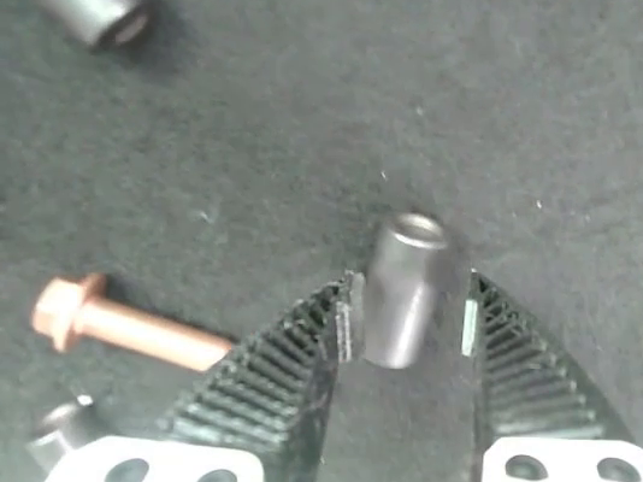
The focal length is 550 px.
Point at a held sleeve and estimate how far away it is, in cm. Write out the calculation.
Position in the image: (402, 286)
Endpoints: (380, 365), (427, 216)
Size in pixels = sqrt((427 - 380)^2 + (365 - 216)^2) = 156 px
Real size: about 3.8 cm
Distance from the camera = focal length * real size / size in pixels = 550 * 3.8 / 156 = 13.4 cm
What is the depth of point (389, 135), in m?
0.131
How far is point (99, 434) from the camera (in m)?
0.170
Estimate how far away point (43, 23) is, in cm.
12.9
